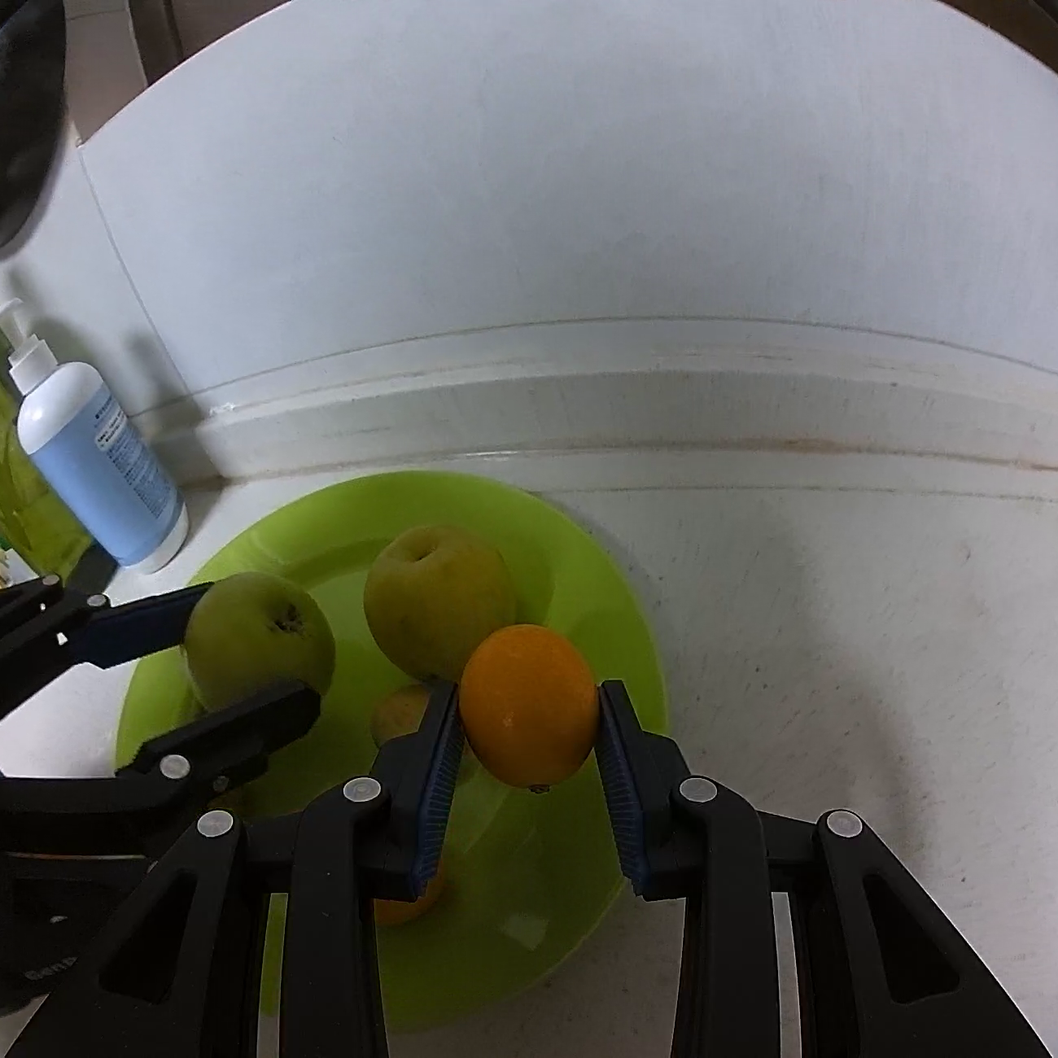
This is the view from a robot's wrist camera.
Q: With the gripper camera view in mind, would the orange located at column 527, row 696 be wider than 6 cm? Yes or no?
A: no
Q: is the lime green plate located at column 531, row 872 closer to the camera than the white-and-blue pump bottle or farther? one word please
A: closer
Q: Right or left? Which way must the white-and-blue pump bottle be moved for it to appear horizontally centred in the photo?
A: right
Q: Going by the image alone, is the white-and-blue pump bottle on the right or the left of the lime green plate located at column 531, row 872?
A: left
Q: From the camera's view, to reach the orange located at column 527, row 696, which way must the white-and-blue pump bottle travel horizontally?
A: right
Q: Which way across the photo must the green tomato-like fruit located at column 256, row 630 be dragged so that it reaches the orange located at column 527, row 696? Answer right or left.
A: right
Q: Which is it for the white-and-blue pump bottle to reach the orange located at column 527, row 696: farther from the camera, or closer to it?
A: closer
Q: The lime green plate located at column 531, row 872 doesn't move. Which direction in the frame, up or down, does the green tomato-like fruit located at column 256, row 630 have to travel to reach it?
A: down
